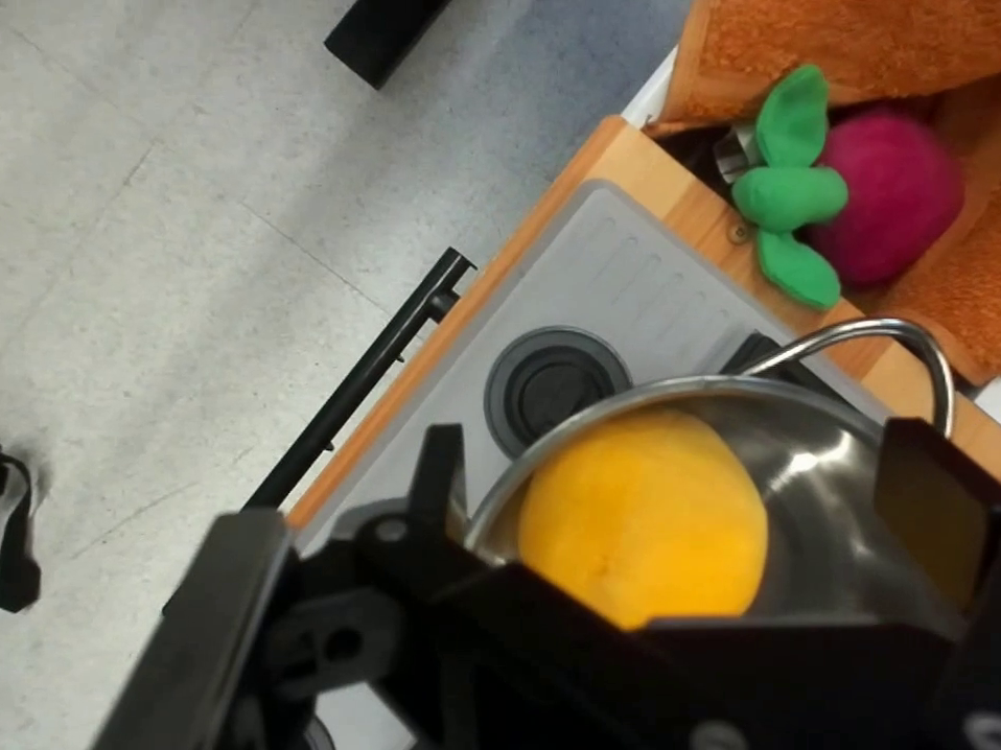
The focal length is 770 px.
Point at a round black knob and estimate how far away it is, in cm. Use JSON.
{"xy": [560, 387], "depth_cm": 24.9}
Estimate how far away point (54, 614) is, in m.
0.825
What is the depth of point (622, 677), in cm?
7.6
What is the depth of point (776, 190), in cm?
24.9
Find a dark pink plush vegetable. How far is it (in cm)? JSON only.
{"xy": [889, 196], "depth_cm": 26.8}
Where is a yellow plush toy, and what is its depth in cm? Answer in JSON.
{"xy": [639, 512], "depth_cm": 18.2}
